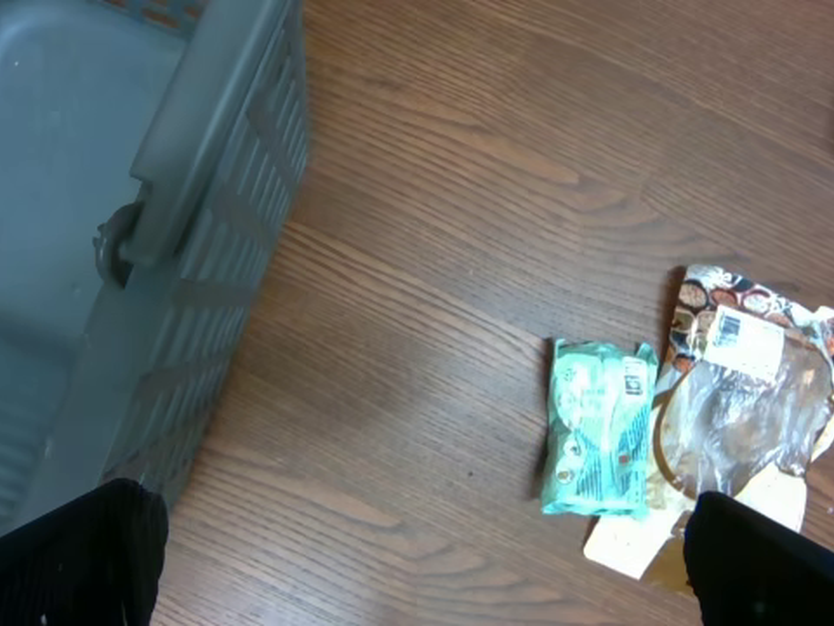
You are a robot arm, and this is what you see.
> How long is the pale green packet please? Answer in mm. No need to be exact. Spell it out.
One hundred fifteen millimetres.
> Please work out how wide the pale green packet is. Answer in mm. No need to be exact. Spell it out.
Sixty-eight millimetres.
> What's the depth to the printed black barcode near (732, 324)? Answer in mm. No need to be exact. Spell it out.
Four hundred five millimetres.
